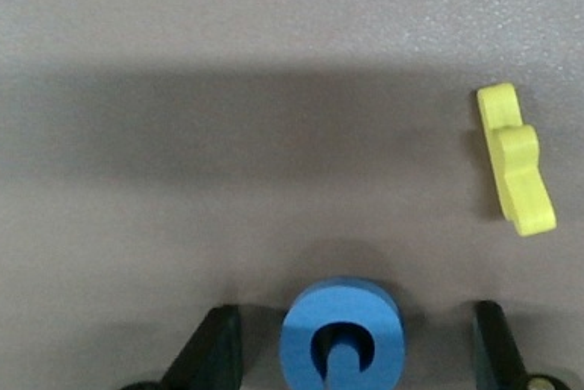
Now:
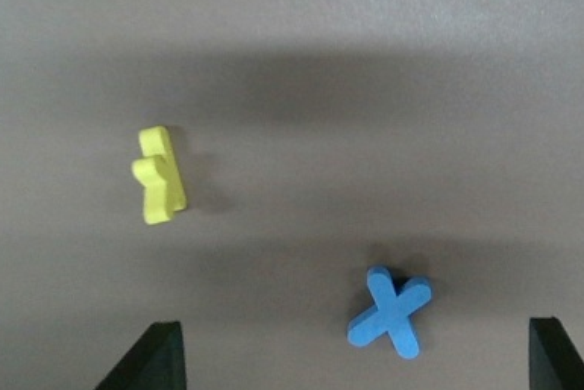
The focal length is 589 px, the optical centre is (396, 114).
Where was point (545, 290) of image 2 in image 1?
out of view
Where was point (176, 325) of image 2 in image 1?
on the gripper
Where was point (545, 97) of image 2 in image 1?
out of view
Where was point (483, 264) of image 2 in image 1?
out of view
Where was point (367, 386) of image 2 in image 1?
out of view
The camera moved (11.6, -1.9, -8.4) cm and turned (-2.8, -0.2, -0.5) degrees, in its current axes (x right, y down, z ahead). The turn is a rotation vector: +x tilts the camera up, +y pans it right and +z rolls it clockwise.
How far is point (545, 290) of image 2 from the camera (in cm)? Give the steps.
Match in image 1: out of view, so can't triangulate
Estimated depth ≈ 24.0 cm
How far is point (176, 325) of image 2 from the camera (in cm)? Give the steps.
Match in image 1: it moves with the camera, so can't triangulate
Estimated depth ≈ 14.7 cm
